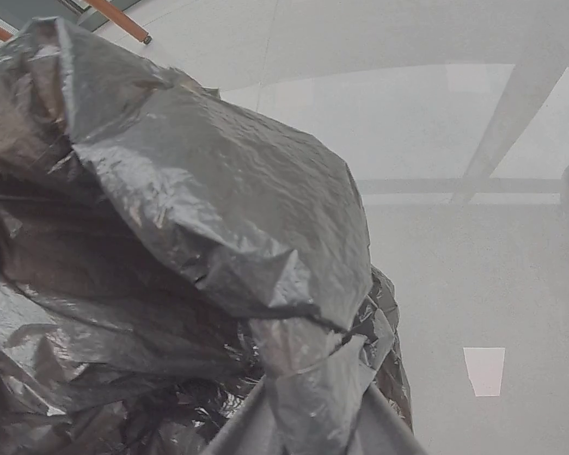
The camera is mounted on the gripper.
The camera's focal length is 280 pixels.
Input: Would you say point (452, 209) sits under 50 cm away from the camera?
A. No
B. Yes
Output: B
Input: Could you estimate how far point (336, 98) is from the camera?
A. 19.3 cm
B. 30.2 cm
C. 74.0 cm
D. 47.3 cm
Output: B
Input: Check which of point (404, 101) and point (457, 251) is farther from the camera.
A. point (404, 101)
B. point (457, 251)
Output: A
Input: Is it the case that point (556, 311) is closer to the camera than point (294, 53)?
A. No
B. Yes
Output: B
